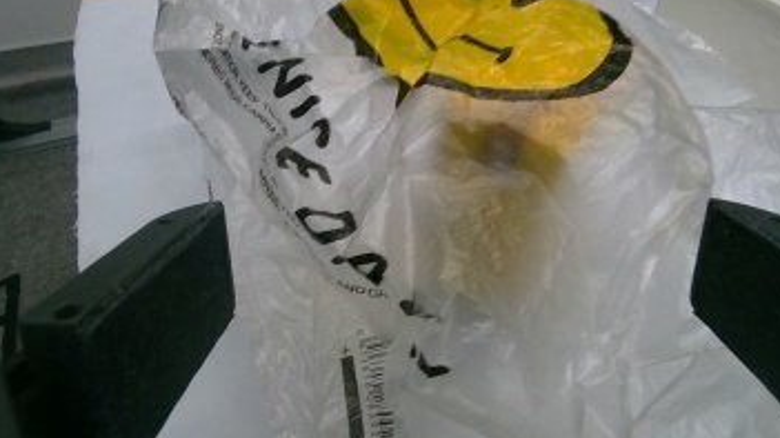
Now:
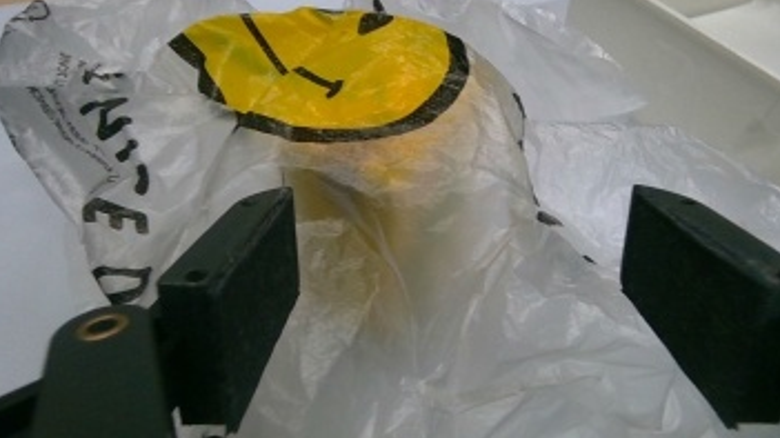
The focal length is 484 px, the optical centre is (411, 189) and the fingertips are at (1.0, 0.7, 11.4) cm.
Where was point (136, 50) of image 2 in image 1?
[269, 25]
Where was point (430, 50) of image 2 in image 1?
[588, 22]
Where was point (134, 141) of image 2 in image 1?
[316, 96]
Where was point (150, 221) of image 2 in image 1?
[329, 173]
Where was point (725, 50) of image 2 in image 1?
out of view
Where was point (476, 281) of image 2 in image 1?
[656, 241]
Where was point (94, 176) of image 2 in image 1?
[257, 135]
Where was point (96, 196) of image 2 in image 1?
[283, 147]
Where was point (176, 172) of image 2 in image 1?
[352, 128]
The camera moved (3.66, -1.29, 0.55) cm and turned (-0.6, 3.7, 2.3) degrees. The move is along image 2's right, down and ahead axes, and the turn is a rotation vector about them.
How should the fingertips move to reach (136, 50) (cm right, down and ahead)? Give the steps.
Same point in image 1: (269, 25)
Lens distortion: small
Without the rotation = (269, 25) rotated by (0.6, -3.7, -2.3) degrees = (227, 22)
Disparity in x = 227 - 136 = 91 px
Pixels from centre = 227 - 411 = -184 px
Depth = (focal length * move right - pixels from centre * move ahead) / disparity = (484 * 3.66 - (-184) * 0.55) / 91 = (1771.44 - (-101.2)) / 91 = 1872.64 / 91 = 20.6 cm
Right of the camera: about -11.9 cm
Down from the camera: about -6.0 cm
From the fingertips = (right, down, depth) - fingertips = (-11.9, -6.0, 20.6) - (1.0, 0.7, 11.4) = (-12.9, -6.7, 9.2) cm
Between the fingers? no
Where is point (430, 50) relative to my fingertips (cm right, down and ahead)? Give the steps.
Same point in image 1: (588, 22)
Lens distortion: small
Without the rotation = (588, 22) rotated by (0.6, -3.7, -2.3) degrees = (547, 14)
Disparity in x = 547 - 430 = 117 px
Pixels from centre = 547 - 411 = 136 px
Depth = (focal length * move right - pixels from centre * move ahead) / disparity = (484 * 3.66 - 136 * 0.55) / 117 = (1771.44 - 74.8) / 117 = 1696.64 / 117 = 14.5 cm
Right of the camera = (x - centre x) * depth / focal length = (430 - 411) * 14.5 / 484 = 0.6 cm
Down from the camera = (y - centre y) * depth / focal length = (50 - 189) * 14.5 / 484 = -4.2 cm
From the fingertips = (right, down, depth) - fingertips = (0.6, -4.2, 14.5) - (1.0, 0.7, 11.4) = (-0.4, -4.9, 3.1) cm
Between the fingers? no
